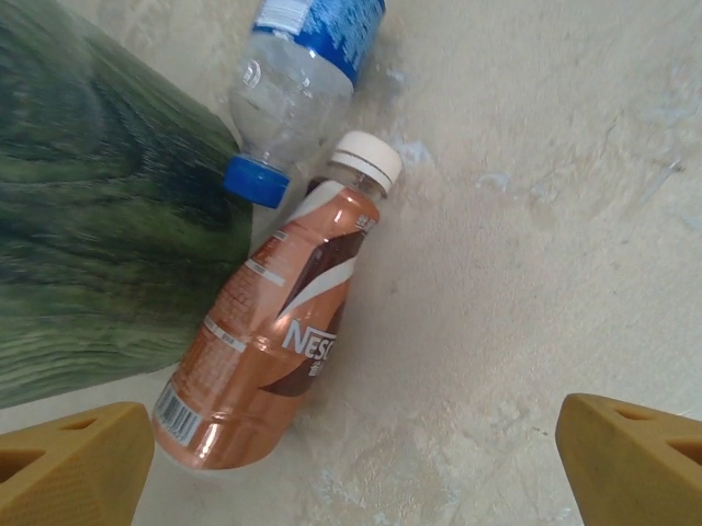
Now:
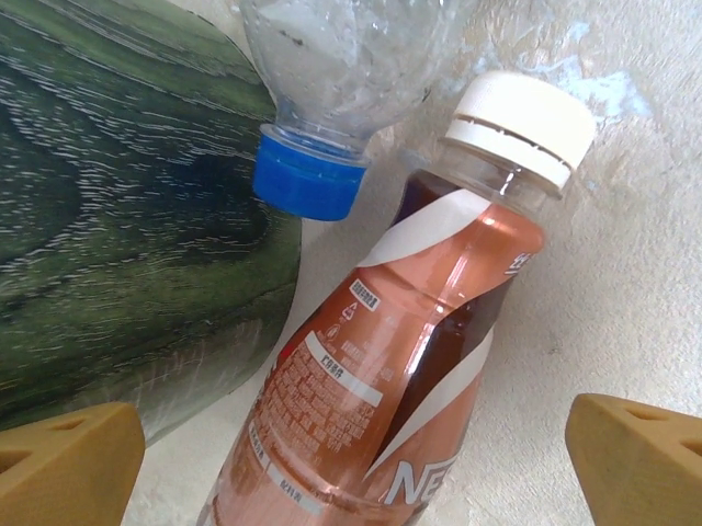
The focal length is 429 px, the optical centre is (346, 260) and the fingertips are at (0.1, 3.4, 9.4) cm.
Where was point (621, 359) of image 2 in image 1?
[427, 290]
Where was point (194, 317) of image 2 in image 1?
[182, 253]
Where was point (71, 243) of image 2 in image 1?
[135, 181]
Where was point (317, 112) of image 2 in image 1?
[263, 144]
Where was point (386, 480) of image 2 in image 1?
[284, 328]
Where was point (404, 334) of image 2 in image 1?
[300, 250]
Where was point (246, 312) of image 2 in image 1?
[211, 269]
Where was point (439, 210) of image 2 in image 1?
[322, 191]
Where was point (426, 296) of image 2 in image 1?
[313, 232]
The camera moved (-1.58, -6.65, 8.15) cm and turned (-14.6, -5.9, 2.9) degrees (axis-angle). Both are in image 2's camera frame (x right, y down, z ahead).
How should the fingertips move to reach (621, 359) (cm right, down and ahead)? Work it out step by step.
In image 1: (427, 290)
Lens distortion: small
Corrected for the turn = (427, 290) rotated by (14.6, 5.9, -2.9) degrees = (474, 173)
Shift in y = 173 - 359 = -186 px
Pixels from centre = 173 - 260 = -87 px
Depth = (focal length * move down - pixels from centre * move ahead) / shift = (429 * (-6.65) - (-87) * 8.15) / (-186) = (-2852.85 - (-709.05)) / (-186) = -2143.8 / (-186) = 11.5 cm
Right of the camera = (x - centre x) * depth / focal length = (621 - 346) * 11.5 / 429 = 7.4 cm
Down from the camera = (y - centre y) * depth / focal length = (359 - 260) * 11.5 / 429 = 2.7 cm
From the fingertips = (right, down, depth) - fingertips = (7.4, 2.7, 11.5) - (0.1, 3.4, 9.4) = (7.3, -0.7, 2.1) cm
Between the fingers? no
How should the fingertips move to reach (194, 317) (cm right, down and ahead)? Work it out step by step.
In image 1: (182, 253)
Lens distortion: small
Corrected for the turn = (182, 253) rotated by (14.6, 5.9, -2.9) degrees = (223, 150)
Shift in y = 150 - 317 = -167 px
Pixels from centre = 150 - 260 = -110 px
Depth = (focal length * move down - pixels from centre * move ahead) / shift = (429 * (-6.65) - (-110) * 8.15) / (-167) = (-2852.85 - (-896.5)) / (-167) = -1956.35 / (-167) = 11.7 cm
Right of the camera = (x - centre x) * depth / focal length = (194 - 346) * 11.7 / 429 = -4.1 cm
Down from the camera = (y - centre y) * depth / focal length = (317 - 260) * 11.7 / 429 = 1.6 cm
From the fingertips = (right, down, depth) - fingertips = (-4.1, 1.6, 11.7) - (0.1, 3.4, 9.4) = (-4.2, -1.8, 2.3) cm
Between the fingers? no
